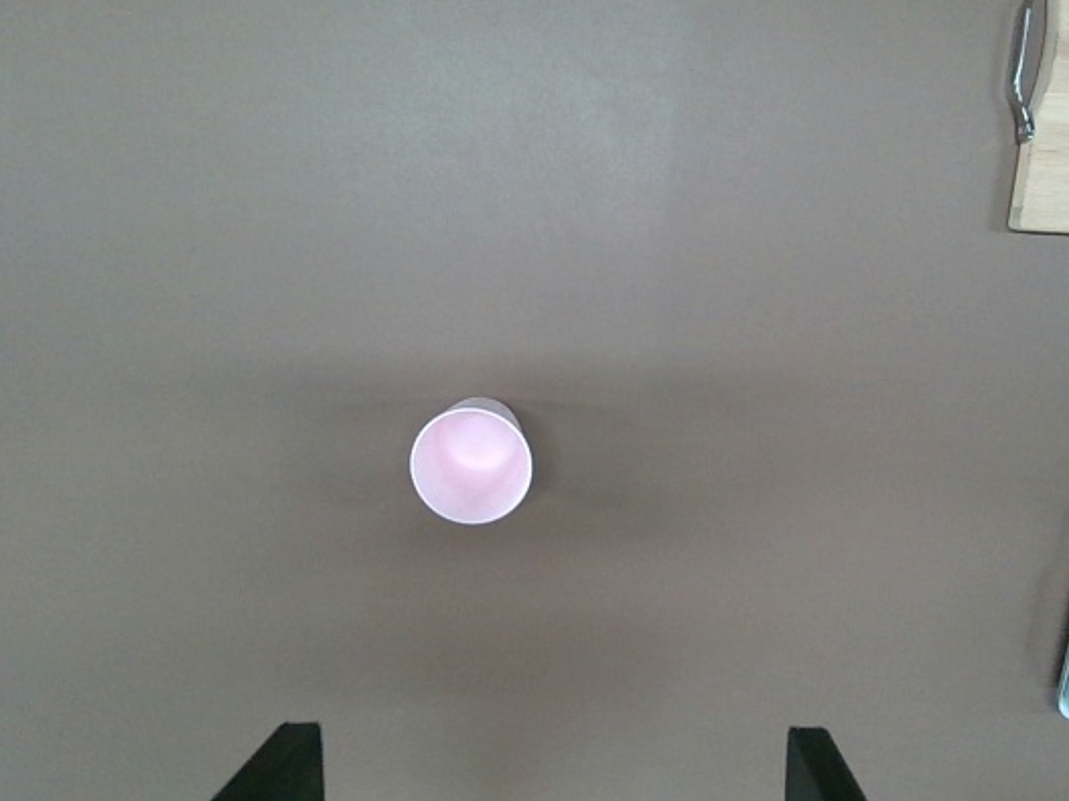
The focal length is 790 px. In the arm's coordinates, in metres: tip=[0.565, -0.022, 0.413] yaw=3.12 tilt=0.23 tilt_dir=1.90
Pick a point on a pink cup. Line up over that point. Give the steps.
Pink cup: at (469, 463)
Where the gripper would land: (546, 360)
Error right in the image ≈ -0.057 m
Error up in the image ≈ -0.070 m
Image right, in the arm's axes = (cos(yaw), sin(yaw)) = (cos(3.12), sin(3.12)) = (-1.000, 0.022)
Image up, in the arm's axes = (-sin(yaw), cos(yaw)) = (-0.022, -1.000)
Move = error right × image right + error up × image up = -0.057 × (-1.000, 0.022) + (-0.070) × (-0.022, -1.000) = (0.059, 0.069) m
Goal = tip + move = (0.565, -0.022) + (0.059, 0.069) = (0.624, 0.047) m
Distance to move = √(0.059² + 0.069²) = 0.091 m
Lined up before the move (within 0.02 m)? 0.091 ≥ 0.02, so no
